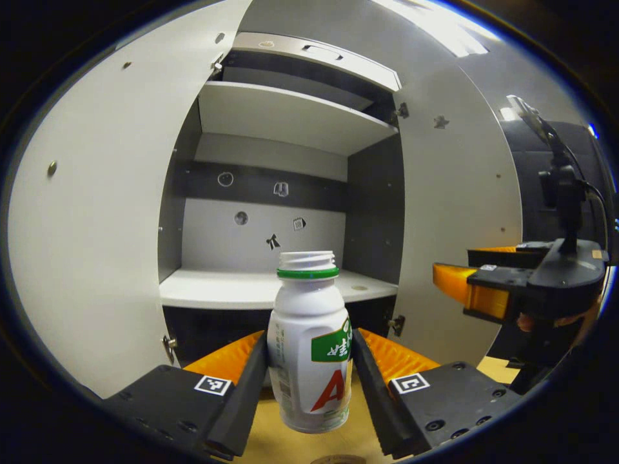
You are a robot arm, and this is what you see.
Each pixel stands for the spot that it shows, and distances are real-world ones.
<question>Straight-line distance, the spot at <379, 274> to the spot at <378, 275>?</question>
<answer>0.005 metres</answer>
<question>Depth of the spot at <300, 209> from the viewer?</question>
<answer>0.612 metres</answer>
<question>does the spot at <411, 367> sit closer to the lens than the spot at <378, 275> does</question>
<answer>yes</answer>
